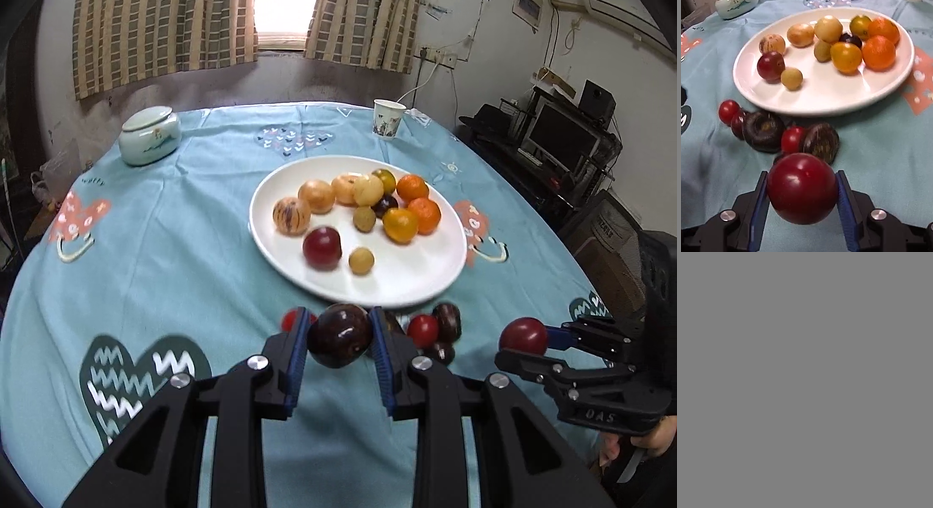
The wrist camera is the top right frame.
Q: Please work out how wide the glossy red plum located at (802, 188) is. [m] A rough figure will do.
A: Close to 0.04 metres.
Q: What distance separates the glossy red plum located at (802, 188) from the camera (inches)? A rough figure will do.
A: 4 inches from the camera.
